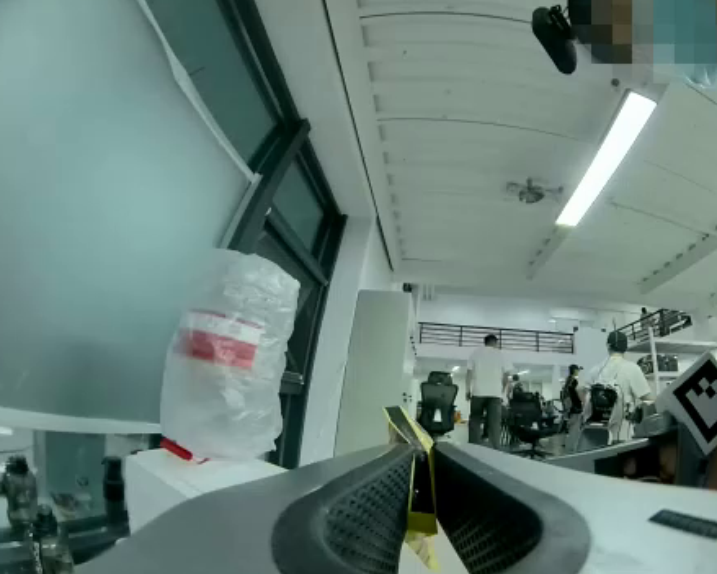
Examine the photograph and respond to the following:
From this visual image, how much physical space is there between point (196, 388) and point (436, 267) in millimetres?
3314

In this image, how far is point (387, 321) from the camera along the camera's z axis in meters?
1.871

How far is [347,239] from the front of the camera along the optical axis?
2.321 meters

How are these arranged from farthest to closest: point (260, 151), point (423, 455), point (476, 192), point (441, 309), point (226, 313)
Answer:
point (441, 309)
point (476, 192)
point (260, 151)
point (226, 313)
point (423, 455)

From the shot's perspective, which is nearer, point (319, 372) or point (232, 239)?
point (232, 239)

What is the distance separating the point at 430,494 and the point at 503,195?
2.572 meters

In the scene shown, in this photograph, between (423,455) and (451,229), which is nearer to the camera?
(423,455)

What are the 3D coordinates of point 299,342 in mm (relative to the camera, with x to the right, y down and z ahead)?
(-457, 414, 1881)

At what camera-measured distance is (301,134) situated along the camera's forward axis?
1514 mm

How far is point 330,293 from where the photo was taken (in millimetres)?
2093

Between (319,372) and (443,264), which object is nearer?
(319,372)

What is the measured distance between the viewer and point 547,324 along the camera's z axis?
3.478 meters

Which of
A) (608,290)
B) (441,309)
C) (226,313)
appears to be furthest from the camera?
(441,309)

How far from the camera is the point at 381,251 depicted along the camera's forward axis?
2.792 metres

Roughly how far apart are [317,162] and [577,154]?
2.046 meters

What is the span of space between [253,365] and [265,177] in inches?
45.05

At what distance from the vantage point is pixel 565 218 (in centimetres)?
162.7

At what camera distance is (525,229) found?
7.687 ft

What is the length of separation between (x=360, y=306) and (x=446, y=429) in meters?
2.211

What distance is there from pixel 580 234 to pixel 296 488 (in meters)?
3.210

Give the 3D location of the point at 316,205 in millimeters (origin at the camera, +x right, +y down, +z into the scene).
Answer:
(-382, -714, 2198)

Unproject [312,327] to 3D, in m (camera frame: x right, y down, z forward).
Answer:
(-0.358, 0.309, 1.919)

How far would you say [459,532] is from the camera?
6.1cm
